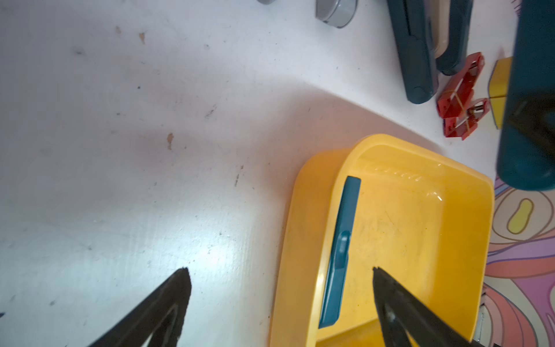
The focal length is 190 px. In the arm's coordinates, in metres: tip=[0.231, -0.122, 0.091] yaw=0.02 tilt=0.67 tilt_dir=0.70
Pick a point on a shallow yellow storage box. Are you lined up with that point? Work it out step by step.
Shallow yellow storage box: at (423, 224)
Where the gripper would land if it went straight down: (229, 229)
Offset right in the picture ≈ 0.324 m
Offset up in the picture ≈ -0.051 m (measured in the arm's xy plane; from this camera angle, the point appears above the landing spot)
Picture right, in the arm's axes = (cos(yaw), sin(yaw)) = (cos(0.02), sin(0.02)) = (1.000, 0.020)
Picture up, in the arm's axes = (-sin(yaw), cos(yaw)) = (-0.020, 1.000)
Move = offset right · picture right + offset up · picture up = 0.324 · (1.000, 0.020) + (-0.051) · (-0.020, 1.000) = (0.325, -0.045) m
Goal = tip + move = (0.231, -0.122) + (0.325, -0.045) = (0.556, -0.167) m
Distance to move = √(0.325² + (-0.045)²) = 0.328 m
Lined up (within 0.02 m)? 0.328 ≥ 0.02, so no
